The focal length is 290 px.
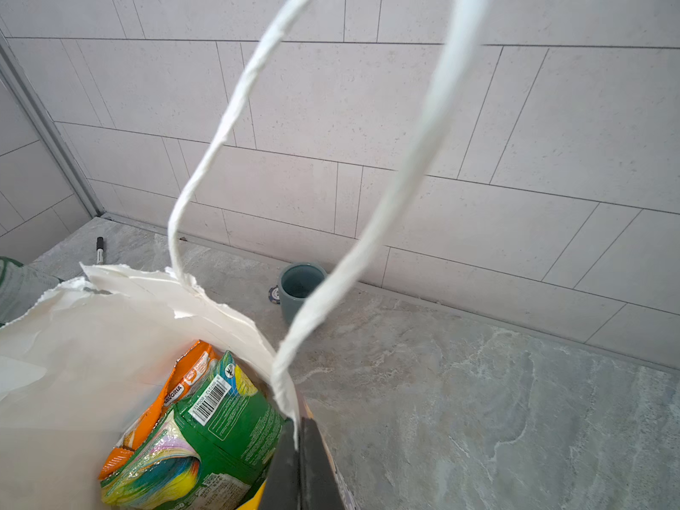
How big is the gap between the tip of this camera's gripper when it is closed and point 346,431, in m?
0.303

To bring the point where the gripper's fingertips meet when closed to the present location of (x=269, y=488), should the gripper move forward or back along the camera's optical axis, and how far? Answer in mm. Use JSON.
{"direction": "back", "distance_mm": 28}

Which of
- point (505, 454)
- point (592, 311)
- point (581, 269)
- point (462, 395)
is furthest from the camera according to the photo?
point (592, 311)

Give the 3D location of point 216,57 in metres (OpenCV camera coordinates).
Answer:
(-0.174, -0.254, 0.390)

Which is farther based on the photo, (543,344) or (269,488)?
(543,344)

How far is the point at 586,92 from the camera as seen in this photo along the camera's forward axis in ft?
1.061

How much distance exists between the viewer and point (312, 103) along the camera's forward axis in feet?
1.296

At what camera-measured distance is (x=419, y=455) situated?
0.342 meters

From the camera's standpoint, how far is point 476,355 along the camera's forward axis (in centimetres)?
44.5

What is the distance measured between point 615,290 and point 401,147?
0.335m

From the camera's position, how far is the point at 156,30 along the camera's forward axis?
0.388 m

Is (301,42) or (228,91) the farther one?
(228,91)

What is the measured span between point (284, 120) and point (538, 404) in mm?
495

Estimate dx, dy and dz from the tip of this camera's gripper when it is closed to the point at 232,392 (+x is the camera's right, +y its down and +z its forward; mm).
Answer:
(-63, 36, 101)

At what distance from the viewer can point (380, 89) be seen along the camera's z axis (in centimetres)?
36.5

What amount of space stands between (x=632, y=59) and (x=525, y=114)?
0.075 meters

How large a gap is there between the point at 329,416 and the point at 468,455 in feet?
0.548

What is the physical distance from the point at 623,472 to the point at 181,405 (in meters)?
0.478

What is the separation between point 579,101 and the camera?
32.8 cm

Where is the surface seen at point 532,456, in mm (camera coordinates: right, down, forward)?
(222, 221, 357)

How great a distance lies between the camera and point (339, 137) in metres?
0.413

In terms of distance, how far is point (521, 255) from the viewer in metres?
0.444

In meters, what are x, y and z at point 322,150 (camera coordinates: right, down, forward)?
(-0.030, -0.141, 0.431)

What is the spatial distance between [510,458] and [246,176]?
52.6 cm

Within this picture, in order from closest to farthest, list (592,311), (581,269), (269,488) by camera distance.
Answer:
(269,488), (581,269), (592,311)

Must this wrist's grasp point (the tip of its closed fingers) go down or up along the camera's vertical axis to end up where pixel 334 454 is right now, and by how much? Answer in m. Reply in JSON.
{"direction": "down", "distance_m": 0.168}

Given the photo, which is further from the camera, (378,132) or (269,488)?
(378,132)
